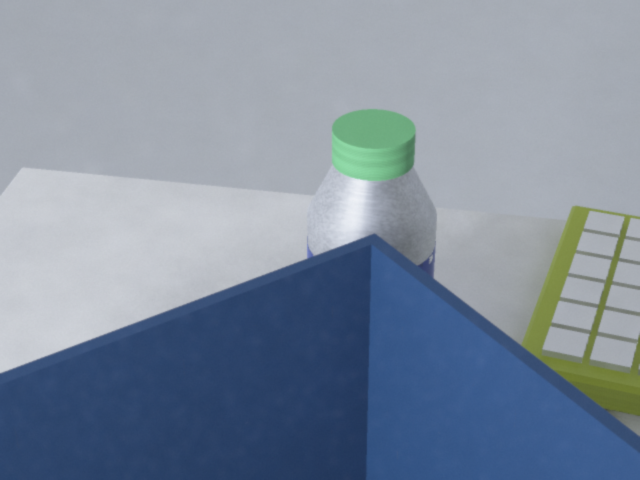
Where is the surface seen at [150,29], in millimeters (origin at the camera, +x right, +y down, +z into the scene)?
(-327, -406, 2505)

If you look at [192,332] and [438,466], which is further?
[438,466]

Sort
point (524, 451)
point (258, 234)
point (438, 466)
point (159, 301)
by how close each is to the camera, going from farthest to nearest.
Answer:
point (258, 234) → point (159, 301) → point (438, 466) → point (524, 451)

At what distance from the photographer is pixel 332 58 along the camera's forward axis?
239.4cm

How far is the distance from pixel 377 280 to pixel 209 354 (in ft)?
0.190

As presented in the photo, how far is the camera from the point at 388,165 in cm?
45.6

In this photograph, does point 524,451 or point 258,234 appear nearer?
point 524,451

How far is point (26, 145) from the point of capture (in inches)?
83.45

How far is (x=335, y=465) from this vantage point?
1.426 ft

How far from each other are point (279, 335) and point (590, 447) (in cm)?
10.3

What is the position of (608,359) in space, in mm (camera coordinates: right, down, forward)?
(114, 47, 513)

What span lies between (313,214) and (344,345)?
80mm

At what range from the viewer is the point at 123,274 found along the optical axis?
0.593 meters

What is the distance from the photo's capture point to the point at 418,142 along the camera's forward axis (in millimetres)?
2125

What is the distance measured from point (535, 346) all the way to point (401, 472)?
122 millimetres

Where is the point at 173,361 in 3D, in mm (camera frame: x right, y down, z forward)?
(-42, 35, 371)

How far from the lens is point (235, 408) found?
1.294 ft

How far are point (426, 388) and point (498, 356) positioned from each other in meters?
0.044

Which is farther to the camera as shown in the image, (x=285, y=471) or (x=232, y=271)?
(x=232, y=271)

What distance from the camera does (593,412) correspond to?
0.329 metres

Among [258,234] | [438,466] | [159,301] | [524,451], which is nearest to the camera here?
[524,451]

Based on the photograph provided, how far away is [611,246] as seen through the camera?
580 millimetres

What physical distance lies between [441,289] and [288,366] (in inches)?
2.23
